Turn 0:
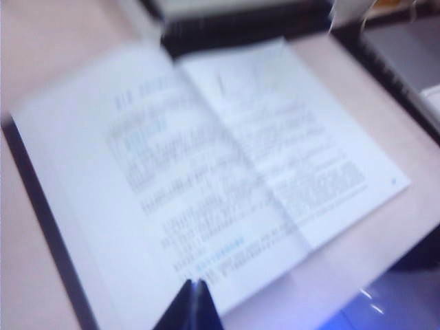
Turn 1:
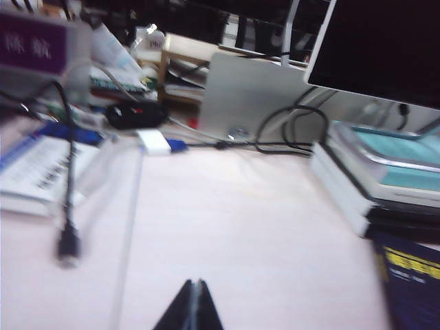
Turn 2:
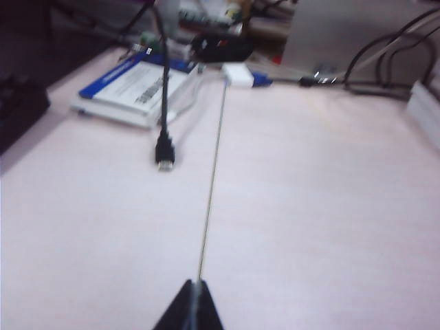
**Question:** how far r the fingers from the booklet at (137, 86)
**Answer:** 0.357 metres

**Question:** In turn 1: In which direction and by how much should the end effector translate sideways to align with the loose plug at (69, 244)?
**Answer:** 0.143 metres left

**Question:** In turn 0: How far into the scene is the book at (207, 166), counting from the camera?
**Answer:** 0.264 metres

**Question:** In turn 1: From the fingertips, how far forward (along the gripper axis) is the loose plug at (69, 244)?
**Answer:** 0.161 metres

